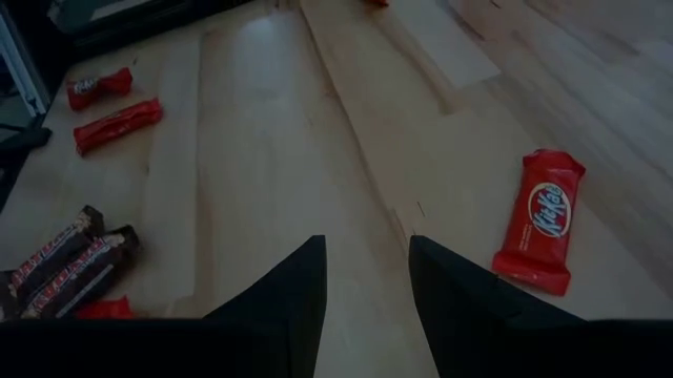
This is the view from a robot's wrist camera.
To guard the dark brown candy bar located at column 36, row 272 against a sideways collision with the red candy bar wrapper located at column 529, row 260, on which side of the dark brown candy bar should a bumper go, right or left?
right
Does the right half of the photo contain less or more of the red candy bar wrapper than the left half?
more
